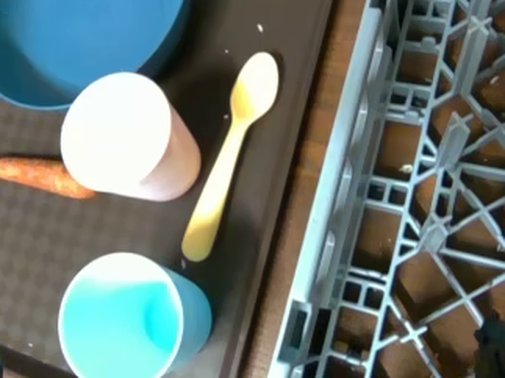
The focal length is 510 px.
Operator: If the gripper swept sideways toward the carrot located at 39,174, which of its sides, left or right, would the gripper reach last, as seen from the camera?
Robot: Left
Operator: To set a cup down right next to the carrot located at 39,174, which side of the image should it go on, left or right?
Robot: Left
